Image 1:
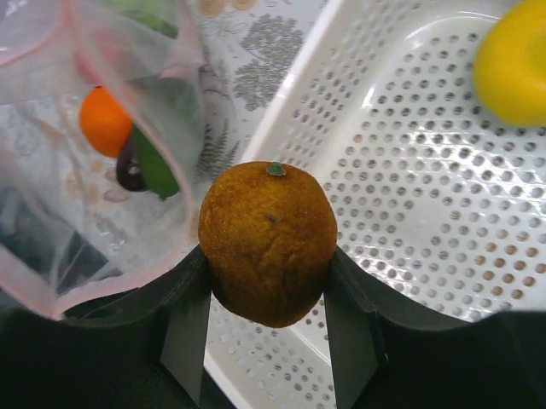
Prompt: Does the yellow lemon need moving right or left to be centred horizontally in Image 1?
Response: left

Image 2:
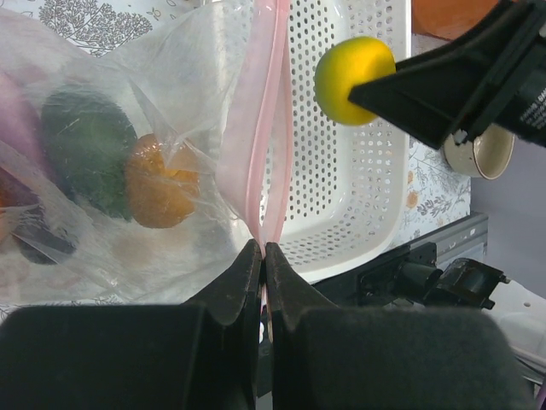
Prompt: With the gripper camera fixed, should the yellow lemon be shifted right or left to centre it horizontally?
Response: left

